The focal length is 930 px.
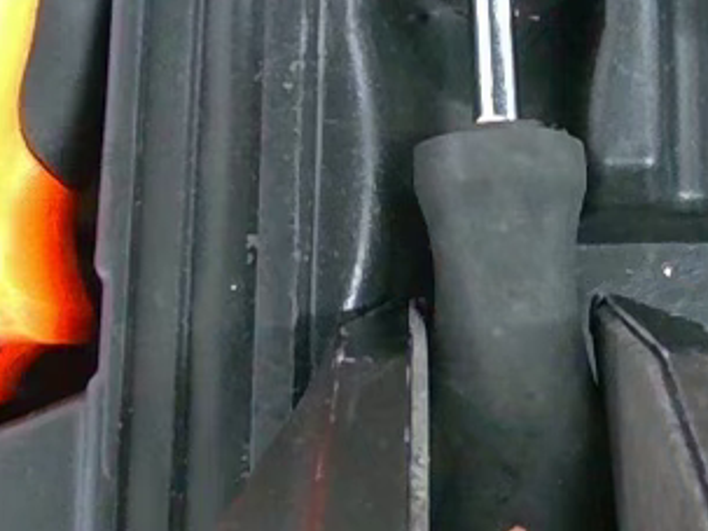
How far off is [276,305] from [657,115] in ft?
0.150

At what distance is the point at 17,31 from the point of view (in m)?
0.103

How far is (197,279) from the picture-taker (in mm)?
97

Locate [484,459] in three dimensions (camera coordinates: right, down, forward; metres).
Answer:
(0.012, 0.018, 0.084)

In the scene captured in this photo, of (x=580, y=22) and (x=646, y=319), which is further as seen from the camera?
(x=580, y=22)

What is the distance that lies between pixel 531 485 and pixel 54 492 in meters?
0.049

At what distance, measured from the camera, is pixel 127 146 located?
99 mm

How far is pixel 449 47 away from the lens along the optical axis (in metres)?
0.109

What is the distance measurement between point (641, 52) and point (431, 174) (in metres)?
0.028

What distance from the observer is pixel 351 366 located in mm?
79

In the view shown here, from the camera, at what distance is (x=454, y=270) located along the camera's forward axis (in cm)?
8.7

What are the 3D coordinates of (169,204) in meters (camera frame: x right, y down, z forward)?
(-0.019, -0.006, 0.098)

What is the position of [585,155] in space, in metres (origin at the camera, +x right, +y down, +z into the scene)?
(0.025, -0.012, 0.101)

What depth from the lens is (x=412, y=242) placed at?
103mm

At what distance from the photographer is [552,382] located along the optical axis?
0.084 metres

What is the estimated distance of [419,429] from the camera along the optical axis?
0.071 metres

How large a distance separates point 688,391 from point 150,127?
0.060m

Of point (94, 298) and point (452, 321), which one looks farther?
point (94, 298)

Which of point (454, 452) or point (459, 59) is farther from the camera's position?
point (459, 59)

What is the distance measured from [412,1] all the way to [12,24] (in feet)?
0.145
